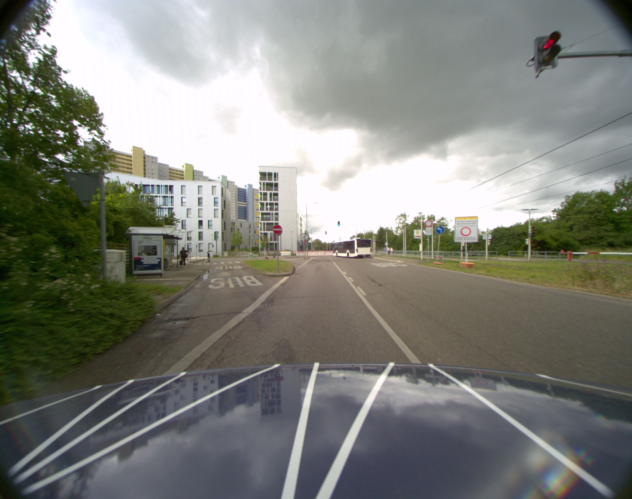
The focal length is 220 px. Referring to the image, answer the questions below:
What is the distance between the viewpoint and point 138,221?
15.2m

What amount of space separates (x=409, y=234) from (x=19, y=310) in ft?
226

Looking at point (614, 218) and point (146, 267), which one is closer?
point (146, 267)

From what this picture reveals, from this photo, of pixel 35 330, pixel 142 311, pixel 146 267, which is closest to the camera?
pixel 35 330

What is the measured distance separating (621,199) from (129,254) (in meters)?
72.8

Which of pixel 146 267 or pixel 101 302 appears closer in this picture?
pixel 101 302

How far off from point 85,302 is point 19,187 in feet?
10.00

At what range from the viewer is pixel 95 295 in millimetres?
4228

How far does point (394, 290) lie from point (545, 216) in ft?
200

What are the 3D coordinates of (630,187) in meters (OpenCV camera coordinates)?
(56.39, -11.52, 39.95)

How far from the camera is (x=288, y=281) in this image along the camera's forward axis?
11451 mm

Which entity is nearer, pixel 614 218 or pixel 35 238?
pixel 35 238

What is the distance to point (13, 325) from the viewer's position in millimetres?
2543

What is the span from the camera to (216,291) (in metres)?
9.21

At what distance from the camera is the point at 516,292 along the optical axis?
293 inches

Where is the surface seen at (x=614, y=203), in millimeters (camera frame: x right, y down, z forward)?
(51698, -8393, 38563)

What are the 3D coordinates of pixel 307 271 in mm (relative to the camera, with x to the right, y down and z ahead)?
(-742, 1437, 16386)

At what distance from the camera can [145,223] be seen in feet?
50.1

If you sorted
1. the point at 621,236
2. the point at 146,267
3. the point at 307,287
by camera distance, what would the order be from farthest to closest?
1. the point at 621,236
2. the point at 146,267
3. the point at 307,287

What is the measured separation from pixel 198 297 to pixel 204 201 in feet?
175

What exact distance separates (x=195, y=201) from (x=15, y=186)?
56360 millimetres

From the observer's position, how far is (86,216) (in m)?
6.84

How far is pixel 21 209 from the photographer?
402 centimetres
